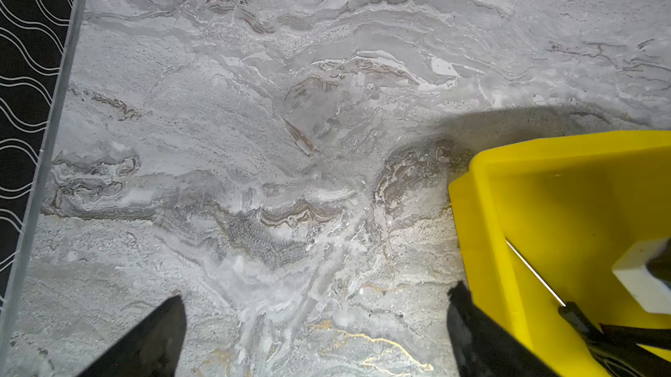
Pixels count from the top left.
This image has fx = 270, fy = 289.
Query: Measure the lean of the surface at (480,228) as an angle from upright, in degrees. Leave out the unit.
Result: 3
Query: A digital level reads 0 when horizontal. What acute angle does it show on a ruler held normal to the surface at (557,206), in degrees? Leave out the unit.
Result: 87
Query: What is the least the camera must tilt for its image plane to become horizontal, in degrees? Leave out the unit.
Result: 11
